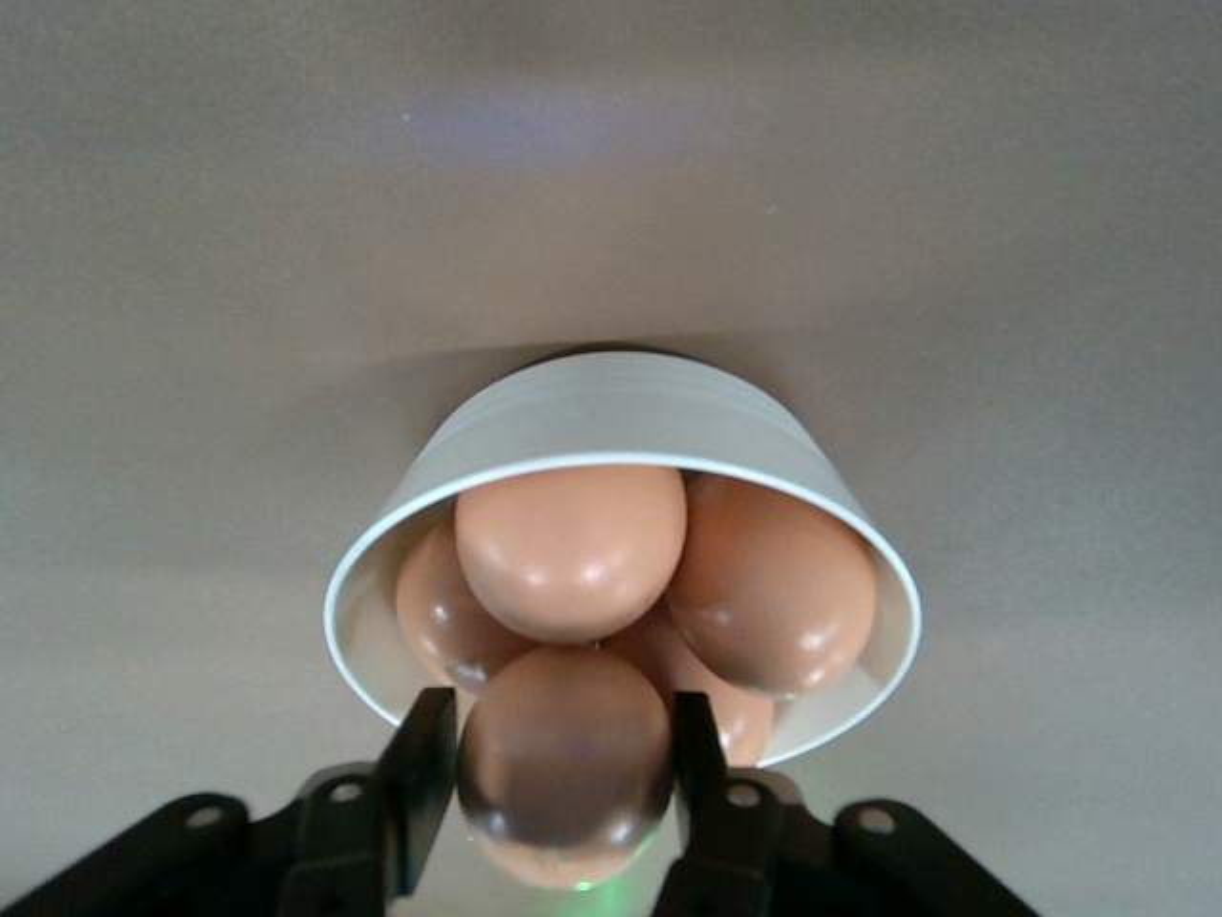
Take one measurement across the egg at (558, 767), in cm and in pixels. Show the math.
Physical size ~ 3.8 cm
Endpoints: (459, 767), (673, 767)
Apparent size = 673 - 459 = 214 px
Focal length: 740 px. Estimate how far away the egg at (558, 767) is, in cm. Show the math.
Depth = focal length * physical size / apparent size = 740 * 3.8 / 214 = 13.1 cm
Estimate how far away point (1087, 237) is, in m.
0.134
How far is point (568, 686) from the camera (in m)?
0.131
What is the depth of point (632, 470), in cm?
12.1
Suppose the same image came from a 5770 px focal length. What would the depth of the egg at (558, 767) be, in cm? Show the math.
Depth = focal length * physical size / apparent size = 5770 * 3.8 / 214 = 102.5 cm
